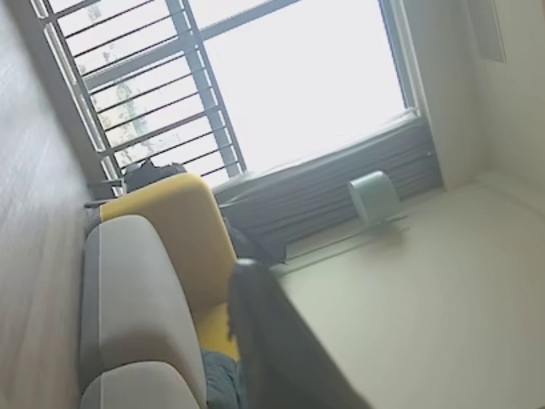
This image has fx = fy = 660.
(1) What is the distance between the camera and point [323, 269] (m)? Number only.
Solution: 3.79
(2) I'd like to know the distance between point [152, 269] and point [495, 355]. Use m. Number only.
Solution: 1.43
(3) Which is nearer to us in this shot, point [499, 203] or point [28, 27]?
Solution: point [28, 27]
(4) Is point [389, 173] nearer than 2 m to the camera or not? Yes or no?
Solution: no
(5) How long would a straight line from point [389, 173] to point [323, 269] be (m)? Number only.
Solution: 0.81
